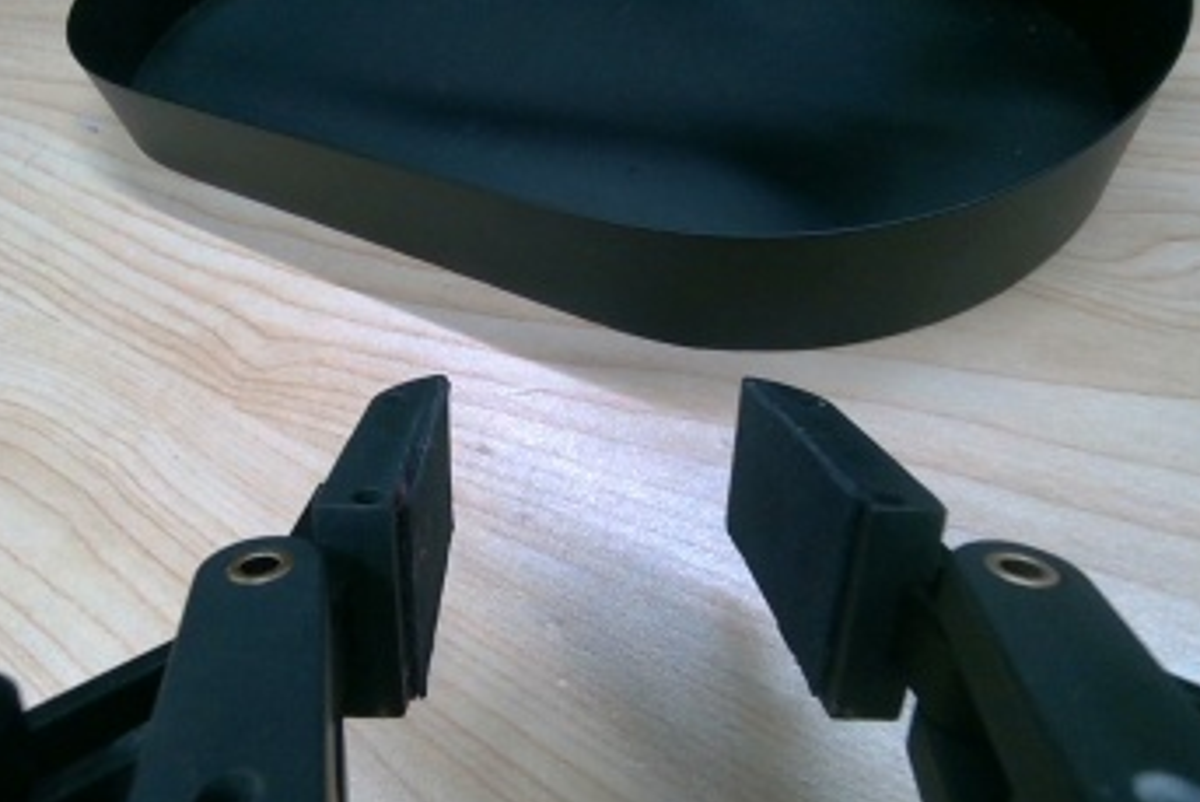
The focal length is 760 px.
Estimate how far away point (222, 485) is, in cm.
15.2
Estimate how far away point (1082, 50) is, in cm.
17.5
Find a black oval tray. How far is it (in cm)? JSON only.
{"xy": [746, 169], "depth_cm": 17.4}
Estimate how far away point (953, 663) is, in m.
0.067
